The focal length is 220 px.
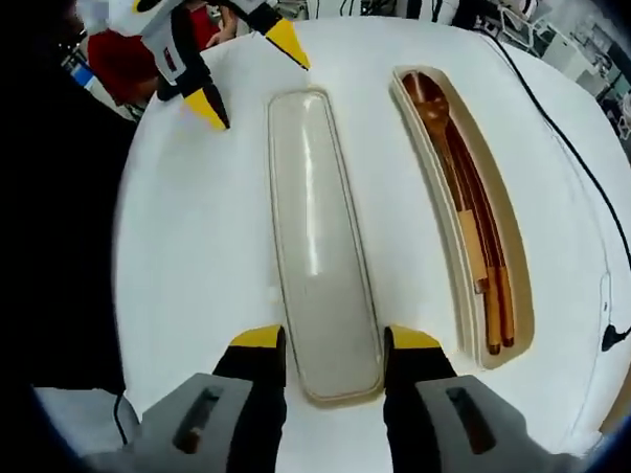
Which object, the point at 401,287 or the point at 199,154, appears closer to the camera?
the point at 401,287

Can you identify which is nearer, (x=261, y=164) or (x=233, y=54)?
(x=261, y=164)

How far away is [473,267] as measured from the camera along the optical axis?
4.28 inches

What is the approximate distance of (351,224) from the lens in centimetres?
13.8

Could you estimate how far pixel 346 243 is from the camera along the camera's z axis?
0.136 meters

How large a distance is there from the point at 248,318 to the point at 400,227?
0.378ft

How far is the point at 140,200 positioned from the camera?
17.8 cm

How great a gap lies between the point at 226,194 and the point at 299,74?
0.465ft

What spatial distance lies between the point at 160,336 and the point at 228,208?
13.0 centimetres

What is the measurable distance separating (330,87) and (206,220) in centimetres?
15.7

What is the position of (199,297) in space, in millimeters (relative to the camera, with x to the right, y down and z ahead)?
(-87, 46, 145)

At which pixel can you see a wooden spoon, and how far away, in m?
[435,111], 0.132 m

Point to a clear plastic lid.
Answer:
(318,237)

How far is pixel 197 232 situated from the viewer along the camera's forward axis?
0.512 ft

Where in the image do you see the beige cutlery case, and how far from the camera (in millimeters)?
(519,247), 96 millimeters

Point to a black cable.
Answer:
(569, 142)

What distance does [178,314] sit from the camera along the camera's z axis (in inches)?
5.70

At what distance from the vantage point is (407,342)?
0.083m

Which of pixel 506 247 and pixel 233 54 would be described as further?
pixel 233 54

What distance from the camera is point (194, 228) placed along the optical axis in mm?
157

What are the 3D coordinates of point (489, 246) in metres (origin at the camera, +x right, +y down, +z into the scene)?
(0.111, 0.007, 0.110)
